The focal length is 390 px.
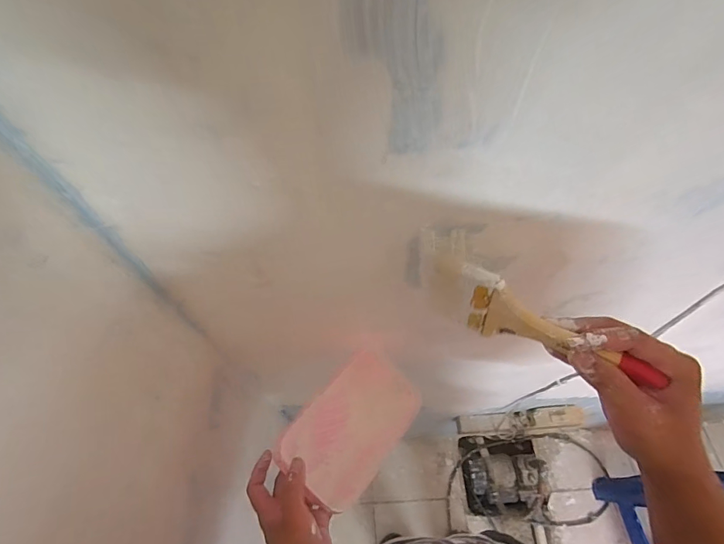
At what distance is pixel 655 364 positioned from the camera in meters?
0.281

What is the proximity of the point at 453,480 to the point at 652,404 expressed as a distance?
1136 mm

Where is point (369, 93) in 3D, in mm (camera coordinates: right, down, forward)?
(5, -102, 221)

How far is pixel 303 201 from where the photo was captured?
11.59 inches

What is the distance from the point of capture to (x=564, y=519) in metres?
1.210

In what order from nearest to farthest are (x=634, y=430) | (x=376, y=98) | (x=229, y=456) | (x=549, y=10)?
(x=549, y=10) → (x=376, y=98) → (x=634, y=430) → (x=229, y=456)

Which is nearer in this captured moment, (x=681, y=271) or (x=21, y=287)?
(x=21, y=287)

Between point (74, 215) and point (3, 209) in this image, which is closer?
point (3, 209)

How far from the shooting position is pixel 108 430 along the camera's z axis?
31.3 centimetres

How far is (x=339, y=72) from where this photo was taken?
209mm

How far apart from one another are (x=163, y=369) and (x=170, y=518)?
15.4 cm

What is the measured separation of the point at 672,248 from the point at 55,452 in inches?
21.71

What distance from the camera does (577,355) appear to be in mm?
297

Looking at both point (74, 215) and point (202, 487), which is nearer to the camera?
point (74, 215)

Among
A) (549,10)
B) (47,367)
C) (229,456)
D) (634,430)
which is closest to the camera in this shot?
(549,10)

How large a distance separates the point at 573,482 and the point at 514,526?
0.250 m

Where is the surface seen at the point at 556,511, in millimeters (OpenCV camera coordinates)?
(615, 758, 1224)

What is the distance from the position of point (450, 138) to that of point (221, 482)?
0.517 m

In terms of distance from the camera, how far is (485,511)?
1.200m

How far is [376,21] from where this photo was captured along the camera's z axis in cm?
19.0

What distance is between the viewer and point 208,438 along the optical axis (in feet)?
1.631

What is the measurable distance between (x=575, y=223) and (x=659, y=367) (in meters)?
0.133

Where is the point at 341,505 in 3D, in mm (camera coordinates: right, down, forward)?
(-23, 257, 427)
